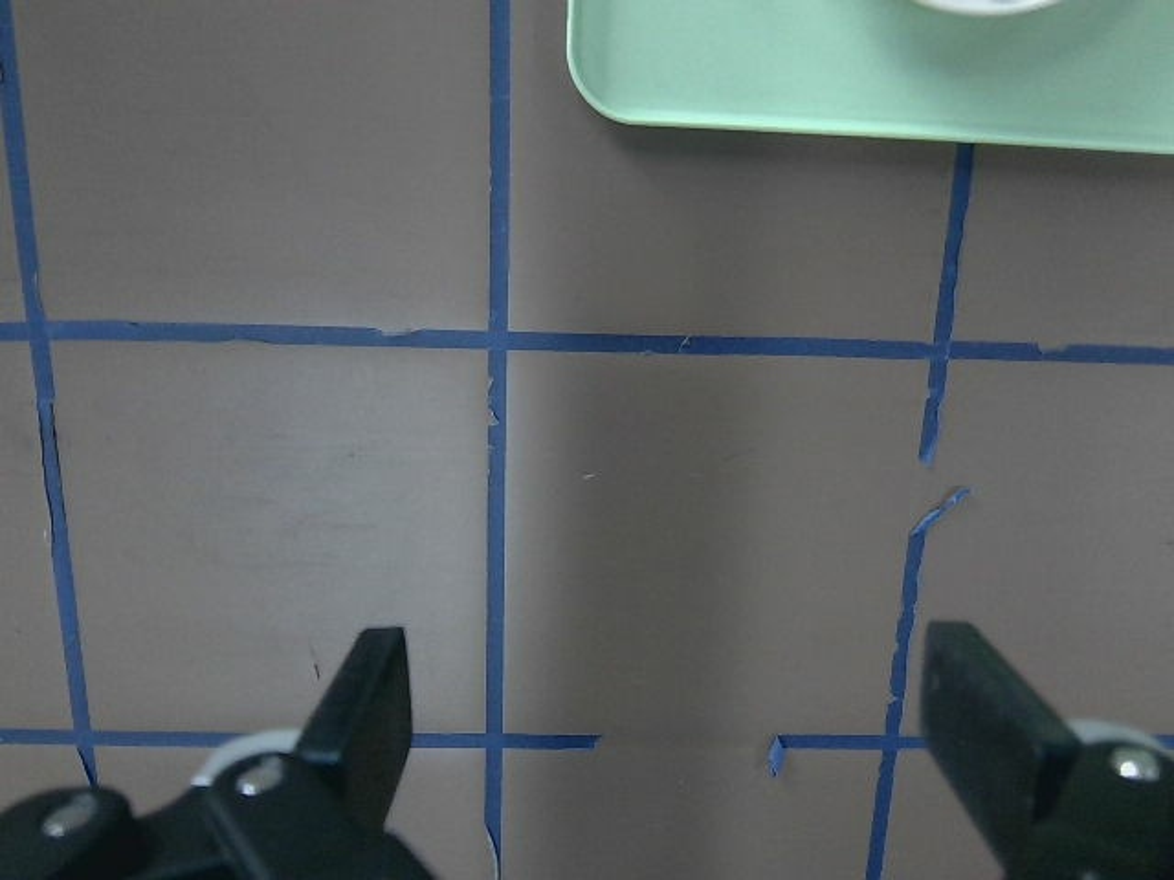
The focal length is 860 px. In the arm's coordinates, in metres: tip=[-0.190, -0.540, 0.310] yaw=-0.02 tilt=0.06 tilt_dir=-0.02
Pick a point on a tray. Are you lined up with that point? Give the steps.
Tray: at (1077, 72)
Spot straight below the gripper: (603, 391)
Gap right in the image: about 0.245 m
Gap up in the image: about 0.159 m
Image right, in the arm's axes = (cos(yaw), sin(yaw)) = (cos(-0.02), sin(-0.02)) = (1.000, -0.020)
Image up, in the arm's axes = (-sin(yaw), cos(yaw)) = (0.020, 1.000)
Move = gap right * image right + gap up * image up = 0.245 * (1.000, -0.020) + 0.159 * (0.020, 1.000) = (0.248, 0.154) m
Target = tip + move = (-0.190, -0.540) + (0.248, 0.154) = (0.058, -0.386) m
Length of the move = sqrt(0.248^2 + 0.154^2) = 0.292 m
Lined up (within 0.02 m)? 0.292 >= 0.02, so no
